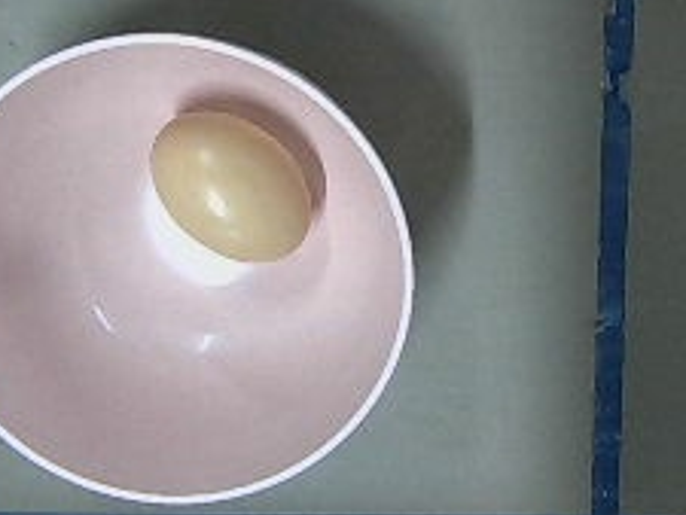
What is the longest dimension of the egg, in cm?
5.8 centimetres.
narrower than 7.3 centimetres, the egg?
Yes.
